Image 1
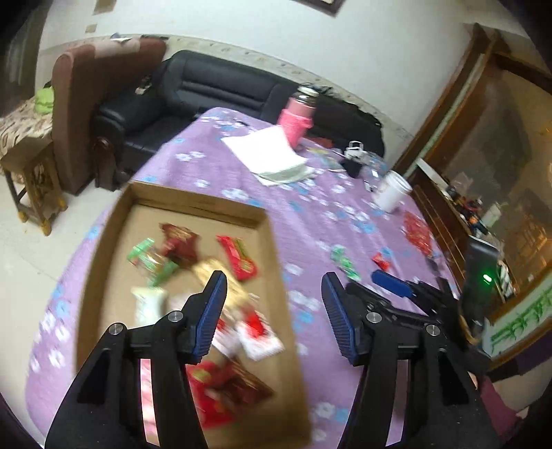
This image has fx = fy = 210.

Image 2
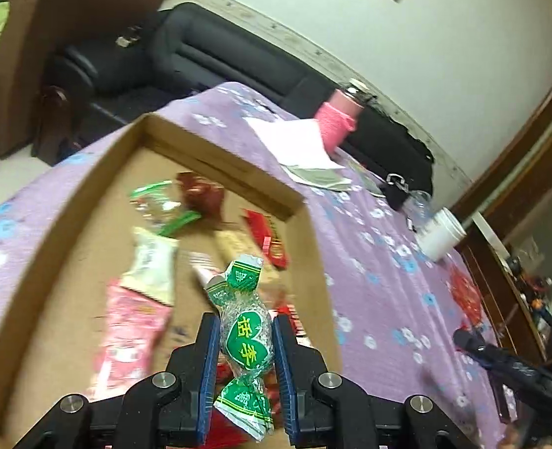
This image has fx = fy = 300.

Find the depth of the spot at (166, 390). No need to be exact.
roughly 69 mm
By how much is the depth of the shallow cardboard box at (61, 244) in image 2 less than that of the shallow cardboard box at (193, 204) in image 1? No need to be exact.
125 mm
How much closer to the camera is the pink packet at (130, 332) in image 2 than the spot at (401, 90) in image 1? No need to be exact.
1212 mm
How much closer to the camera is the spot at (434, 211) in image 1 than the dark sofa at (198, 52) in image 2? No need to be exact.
250 mm
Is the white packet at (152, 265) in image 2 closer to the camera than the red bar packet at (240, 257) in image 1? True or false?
true
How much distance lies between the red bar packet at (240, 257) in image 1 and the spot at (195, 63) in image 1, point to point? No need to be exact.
roughly 1515 mm
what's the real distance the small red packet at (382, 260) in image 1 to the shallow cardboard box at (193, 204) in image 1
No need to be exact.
roughly 375 mm
